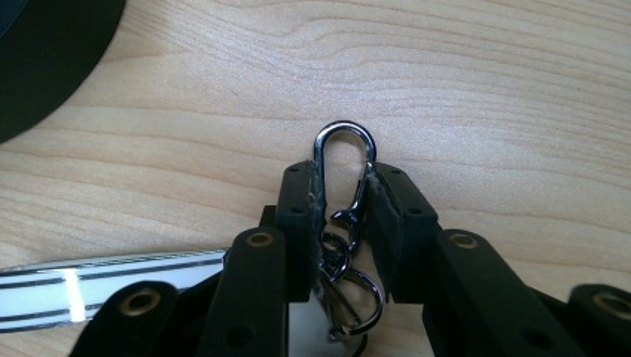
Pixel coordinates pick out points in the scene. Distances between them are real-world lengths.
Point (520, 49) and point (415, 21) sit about 4 centimeters from each other.
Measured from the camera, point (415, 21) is 12 centimeters away.
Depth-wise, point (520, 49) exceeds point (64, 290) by 3 centimeters.
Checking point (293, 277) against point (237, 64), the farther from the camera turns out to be point (237, 64).
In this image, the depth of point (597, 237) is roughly 11 centimeters.
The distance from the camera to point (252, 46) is 12 centimeters.
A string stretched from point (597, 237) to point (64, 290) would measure 16 centimeters.
